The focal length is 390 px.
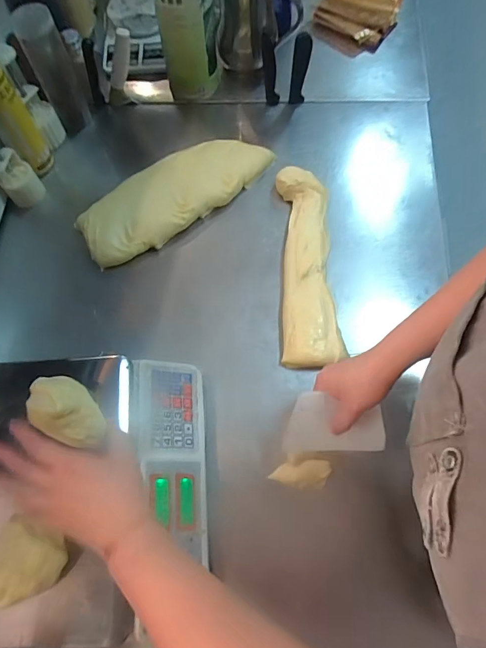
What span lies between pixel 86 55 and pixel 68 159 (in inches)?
6.99

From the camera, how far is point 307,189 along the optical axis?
2.292 ft

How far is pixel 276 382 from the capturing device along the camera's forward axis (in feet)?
1.95

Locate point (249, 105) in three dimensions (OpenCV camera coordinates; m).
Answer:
(0.008, -0.417, 0.799)

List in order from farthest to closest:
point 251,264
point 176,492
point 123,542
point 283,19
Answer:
point 283,19
point 251,264
point 176,492
point 123,542

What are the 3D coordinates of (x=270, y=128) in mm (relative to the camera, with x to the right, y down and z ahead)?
(48, -370, 792)

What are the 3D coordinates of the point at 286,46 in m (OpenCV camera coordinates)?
(0.074, -0.496, 0.760)

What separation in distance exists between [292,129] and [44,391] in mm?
653

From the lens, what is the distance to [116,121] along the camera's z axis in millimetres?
803

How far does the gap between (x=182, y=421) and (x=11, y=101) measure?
0.54 metres

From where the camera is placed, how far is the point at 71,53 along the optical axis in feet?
2.25

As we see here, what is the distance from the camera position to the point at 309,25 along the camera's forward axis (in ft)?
2.71

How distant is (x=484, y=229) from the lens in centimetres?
209.5

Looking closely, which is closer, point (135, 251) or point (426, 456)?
point (426, 456)

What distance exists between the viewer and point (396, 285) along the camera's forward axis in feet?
2.19

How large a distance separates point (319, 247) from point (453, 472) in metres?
0.46

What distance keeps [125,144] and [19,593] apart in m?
0.81

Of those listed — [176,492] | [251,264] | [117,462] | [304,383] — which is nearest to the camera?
[117,462]

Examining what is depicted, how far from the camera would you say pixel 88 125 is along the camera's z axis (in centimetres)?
77.9

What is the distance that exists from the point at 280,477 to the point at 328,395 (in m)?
0.15

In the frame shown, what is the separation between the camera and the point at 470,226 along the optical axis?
6.883 ft

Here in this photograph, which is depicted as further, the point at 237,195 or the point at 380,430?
the point at 237,195
